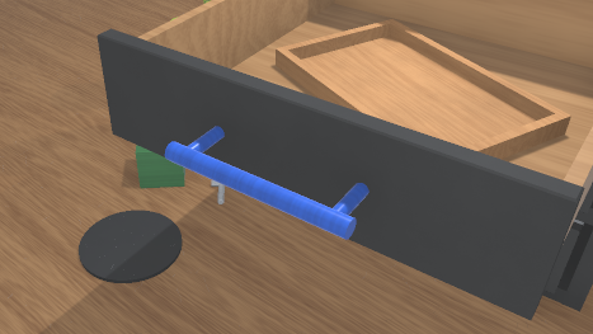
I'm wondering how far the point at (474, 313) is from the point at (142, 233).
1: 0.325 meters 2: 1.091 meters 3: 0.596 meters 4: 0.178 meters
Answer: 1
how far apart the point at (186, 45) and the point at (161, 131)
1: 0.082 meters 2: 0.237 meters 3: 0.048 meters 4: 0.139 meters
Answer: 1
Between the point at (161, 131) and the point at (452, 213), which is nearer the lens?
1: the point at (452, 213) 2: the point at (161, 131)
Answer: 1
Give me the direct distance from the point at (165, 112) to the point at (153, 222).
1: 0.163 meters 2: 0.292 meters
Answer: 2
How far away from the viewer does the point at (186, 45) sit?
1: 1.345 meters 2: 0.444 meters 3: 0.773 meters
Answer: 2
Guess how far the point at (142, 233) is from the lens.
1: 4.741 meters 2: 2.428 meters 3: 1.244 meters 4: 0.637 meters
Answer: 4
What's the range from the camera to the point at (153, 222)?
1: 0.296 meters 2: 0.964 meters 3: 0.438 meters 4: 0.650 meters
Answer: 4
